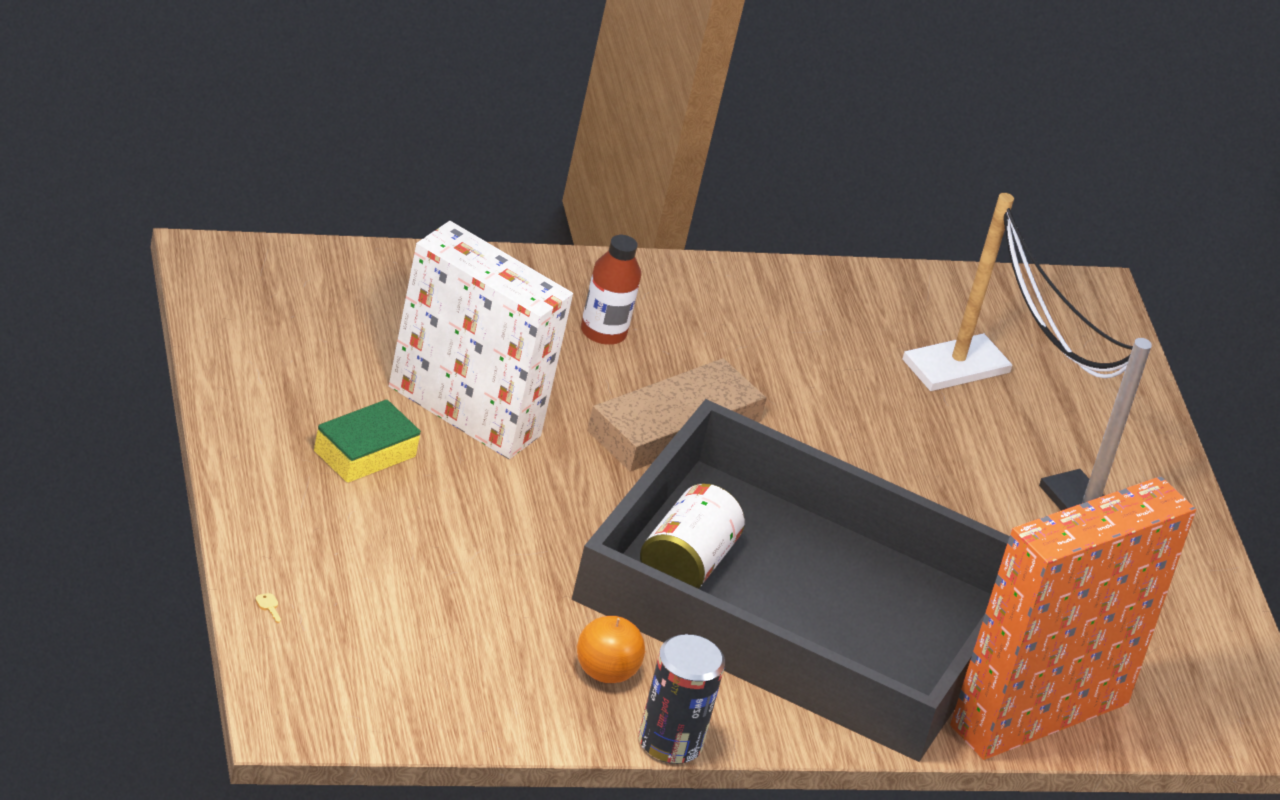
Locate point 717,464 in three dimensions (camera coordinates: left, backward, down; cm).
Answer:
(-8.4, -480.2, 7.0)

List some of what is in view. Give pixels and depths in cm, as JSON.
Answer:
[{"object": "box", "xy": [668, 409], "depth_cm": 481.6}]

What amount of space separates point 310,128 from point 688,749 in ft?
7.97

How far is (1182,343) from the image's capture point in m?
6.66

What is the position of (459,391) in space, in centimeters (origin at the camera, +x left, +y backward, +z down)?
(19.3, -475.4, -0.9)

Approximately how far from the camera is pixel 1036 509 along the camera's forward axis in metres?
4.86

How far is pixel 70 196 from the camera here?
6430 mm

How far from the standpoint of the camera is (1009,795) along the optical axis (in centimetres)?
581.5

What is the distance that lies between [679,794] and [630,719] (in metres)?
1.24

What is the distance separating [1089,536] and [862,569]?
38.3 cm

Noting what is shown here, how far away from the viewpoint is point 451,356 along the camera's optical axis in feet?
15.54

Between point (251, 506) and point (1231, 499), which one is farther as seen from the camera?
point (1231, 499)

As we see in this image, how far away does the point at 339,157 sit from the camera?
6.63 metres

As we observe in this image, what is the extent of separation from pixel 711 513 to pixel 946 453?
386 millimetres

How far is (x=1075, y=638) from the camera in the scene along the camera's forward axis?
4485 millimetres

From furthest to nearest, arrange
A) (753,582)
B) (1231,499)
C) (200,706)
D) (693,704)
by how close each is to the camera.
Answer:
(1231,499) → (200,706) → (753,582) → (693,704)

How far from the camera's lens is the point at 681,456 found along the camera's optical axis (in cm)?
472.8

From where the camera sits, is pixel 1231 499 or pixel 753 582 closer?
pixel 753 582
